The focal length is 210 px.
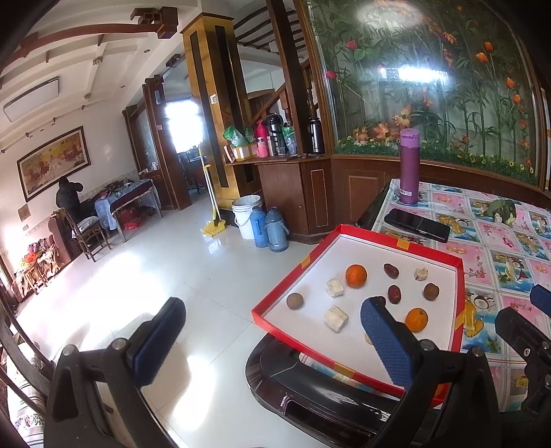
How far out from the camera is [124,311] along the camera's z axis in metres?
1.426

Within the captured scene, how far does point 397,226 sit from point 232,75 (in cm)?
223.2

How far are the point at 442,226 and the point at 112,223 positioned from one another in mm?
3708

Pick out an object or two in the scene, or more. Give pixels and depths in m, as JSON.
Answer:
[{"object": "white bucket", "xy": [245, 221], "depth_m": 1.980}, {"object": "orange", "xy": [356, 276], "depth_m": 0.283}]

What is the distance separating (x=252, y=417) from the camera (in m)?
0.702

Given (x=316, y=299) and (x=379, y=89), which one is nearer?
(x=316, y=299)

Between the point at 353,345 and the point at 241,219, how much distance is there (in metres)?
1.854

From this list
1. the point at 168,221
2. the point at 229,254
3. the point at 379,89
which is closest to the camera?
the point at 379,89

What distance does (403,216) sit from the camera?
1.477 ft

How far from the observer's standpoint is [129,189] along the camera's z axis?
9.375 feet

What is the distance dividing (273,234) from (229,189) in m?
0.844

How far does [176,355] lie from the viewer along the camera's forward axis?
1.054 meters

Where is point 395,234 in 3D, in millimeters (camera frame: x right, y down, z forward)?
(277, -8, 421)

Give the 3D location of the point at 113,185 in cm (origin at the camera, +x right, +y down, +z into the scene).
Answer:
(-302.6, -98.2, 311.1)

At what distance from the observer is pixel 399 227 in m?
0.436

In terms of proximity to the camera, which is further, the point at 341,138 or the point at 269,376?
the point at 341,138

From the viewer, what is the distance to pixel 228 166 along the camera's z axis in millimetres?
2064

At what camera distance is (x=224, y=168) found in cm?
212.7
